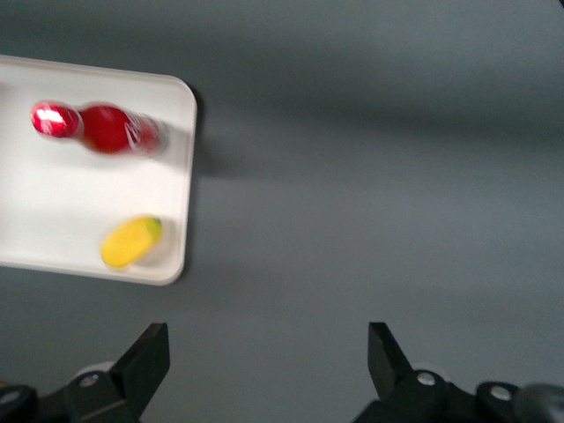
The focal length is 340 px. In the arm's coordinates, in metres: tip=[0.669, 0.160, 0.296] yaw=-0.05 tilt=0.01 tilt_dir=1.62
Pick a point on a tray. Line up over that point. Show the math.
Tray: pixel (53, 204)
Where the gripper would land: (280, 224)
Offset right in the image ~ -0.301 m
Offset up in the image ~ 0.036 m
Image right, in the arm's axes = (cos(yaw), sin(yaw)) = (cos(-0.05), sin(-0.05)) = (0.999, -0.050)
Image up, in the arm's axes = (-sin(yaw), cos(yaw)) = (0.050, 0.999)
Move = offset right * image right + offset up * image up = -0.301 * (0.999, -0.050) + 0.036 * (0.050, 0.999) = (-0.299, 0.051) m
Target = tip + move = (0.669, 0.160) + (-0.299, 0.051) = (0.370, 0.211) m
Distance to move = sqrt((-0.299)**2 + 0.051**2) = 0.303 m
Lined up before moving (within 0.02 m)? 0.303 >= 0.02, so no
